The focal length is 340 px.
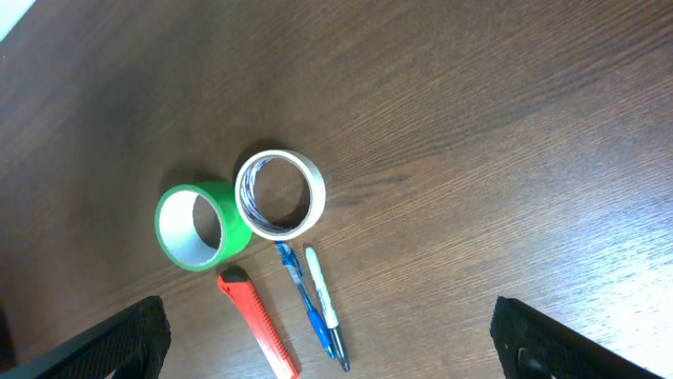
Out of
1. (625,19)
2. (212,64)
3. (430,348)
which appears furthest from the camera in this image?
(212,64)

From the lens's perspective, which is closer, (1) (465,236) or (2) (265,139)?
(1) (465,236)

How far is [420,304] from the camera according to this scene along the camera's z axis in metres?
0.33

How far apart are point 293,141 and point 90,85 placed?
291mm

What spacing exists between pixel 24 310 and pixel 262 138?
1.643 feet

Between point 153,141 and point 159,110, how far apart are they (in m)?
0.04

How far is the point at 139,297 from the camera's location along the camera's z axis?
0.45m

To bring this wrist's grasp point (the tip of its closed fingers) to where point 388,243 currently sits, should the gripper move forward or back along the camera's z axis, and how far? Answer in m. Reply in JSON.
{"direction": "forward", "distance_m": 0.239}

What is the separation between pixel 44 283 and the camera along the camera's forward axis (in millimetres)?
506

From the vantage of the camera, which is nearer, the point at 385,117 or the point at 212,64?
the point at 385,117

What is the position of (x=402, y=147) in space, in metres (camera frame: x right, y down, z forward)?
(0.064, -0.038, 0.318)

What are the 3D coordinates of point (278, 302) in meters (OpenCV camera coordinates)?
(-0.062, 0.128, 0.381)

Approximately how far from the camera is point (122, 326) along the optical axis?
74 mm

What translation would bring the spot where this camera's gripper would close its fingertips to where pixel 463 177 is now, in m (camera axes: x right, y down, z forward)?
(0.116, -0.045, 0.210)

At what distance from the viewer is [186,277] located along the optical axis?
0.42 m

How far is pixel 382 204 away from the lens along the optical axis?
0.33 metres

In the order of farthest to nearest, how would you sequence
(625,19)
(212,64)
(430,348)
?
(212,64), (430,348), (625,19)

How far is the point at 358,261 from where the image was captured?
34.5cm

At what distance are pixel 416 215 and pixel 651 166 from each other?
183 millimetres

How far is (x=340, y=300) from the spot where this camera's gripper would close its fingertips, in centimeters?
27.5

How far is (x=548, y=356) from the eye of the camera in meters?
0.07

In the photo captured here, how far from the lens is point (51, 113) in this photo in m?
0.46

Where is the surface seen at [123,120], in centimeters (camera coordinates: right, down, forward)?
(-26.1, -8.4, 42.0)

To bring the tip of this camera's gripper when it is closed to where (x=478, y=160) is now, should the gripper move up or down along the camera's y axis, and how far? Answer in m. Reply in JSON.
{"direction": "up", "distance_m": 0.059}

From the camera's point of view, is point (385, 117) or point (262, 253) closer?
point (385, 117)

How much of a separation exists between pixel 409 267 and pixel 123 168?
0.37m
